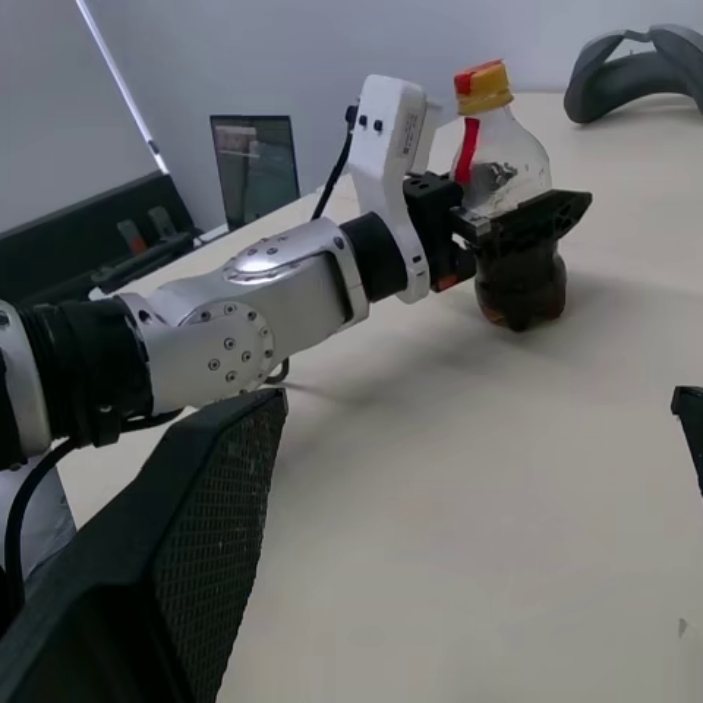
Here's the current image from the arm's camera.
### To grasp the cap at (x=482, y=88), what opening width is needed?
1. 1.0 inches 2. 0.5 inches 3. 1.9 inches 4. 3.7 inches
1.

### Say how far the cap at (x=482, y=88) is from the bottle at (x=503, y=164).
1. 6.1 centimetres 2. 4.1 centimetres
2.

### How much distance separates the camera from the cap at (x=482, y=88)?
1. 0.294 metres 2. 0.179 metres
1.

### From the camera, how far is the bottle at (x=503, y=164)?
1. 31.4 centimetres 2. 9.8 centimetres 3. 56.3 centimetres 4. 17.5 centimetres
1.

